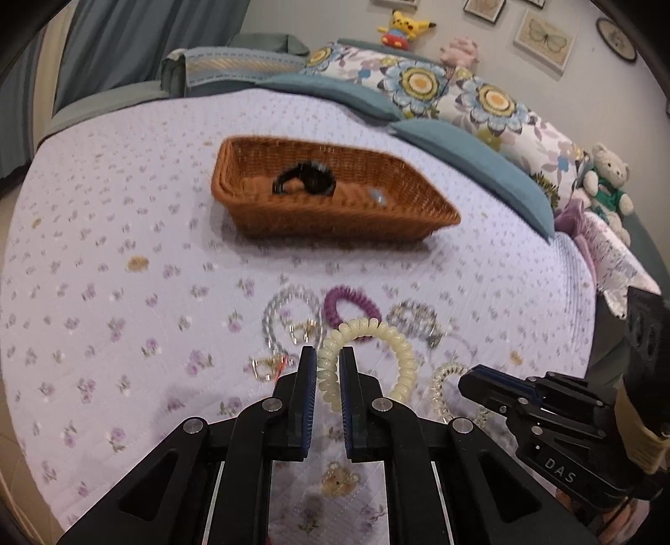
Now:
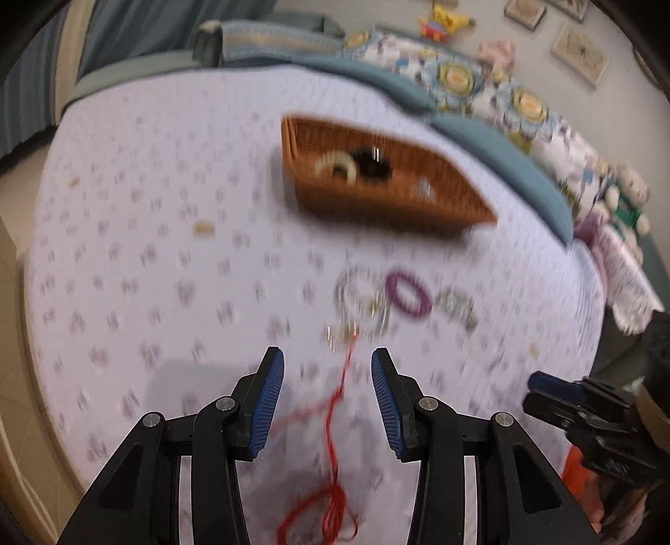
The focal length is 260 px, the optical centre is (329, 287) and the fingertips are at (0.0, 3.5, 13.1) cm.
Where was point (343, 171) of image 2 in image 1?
[282, 188]
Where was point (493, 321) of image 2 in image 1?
[463, 331]
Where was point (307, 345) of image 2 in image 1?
[229, 377]
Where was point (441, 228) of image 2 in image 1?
[400, 238]
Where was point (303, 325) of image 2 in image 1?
[226, 356]
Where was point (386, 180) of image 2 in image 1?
[332, 192]
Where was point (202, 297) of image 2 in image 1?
[130, 332]
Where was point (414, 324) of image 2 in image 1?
[358, 346]
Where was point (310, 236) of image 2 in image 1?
[244, 261]
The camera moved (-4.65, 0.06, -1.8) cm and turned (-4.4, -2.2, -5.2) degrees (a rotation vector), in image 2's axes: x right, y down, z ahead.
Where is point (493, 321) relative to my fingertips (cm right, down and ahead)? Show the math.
Same point in image 1: (463, 331)
Lens distortion: too large to triangulate
Estimated depth ≈ 25.2 cm
Right of the camera ≈ 18.7 cm
Down from the camera ≈ 3.9 cm
Offset = (right, down, depth) − fingertips = (18.7, 3.9, 25.2) − (0.0, 3.5, 13.1) = (18.7, 0.4, 12.1) cm
Between the fingers? no
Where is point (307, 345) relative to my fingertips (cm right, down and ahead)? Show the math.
Same point in image 1: (229, 377)
Lens distortion: too large to triangulate
Estimated depth ≈ 17.1 cm
Right of the camera = (x − centre x) × depth ÷ focal length = (307 − 329) × 17.1 ÷ 260 = -1.4 cm
Down from the camera = (y − centre y) × depth ÷ focal length = (345 − 287) × 17.1 ÷ 260 = 3.8 cm
Offset = (right, down, depth) − fingertips = (-1.4, 3.8, 17.1) − (0.0, 3.5, 13.1) = (-1.4, 0.3, 4.0) cm
Between the fingers? no
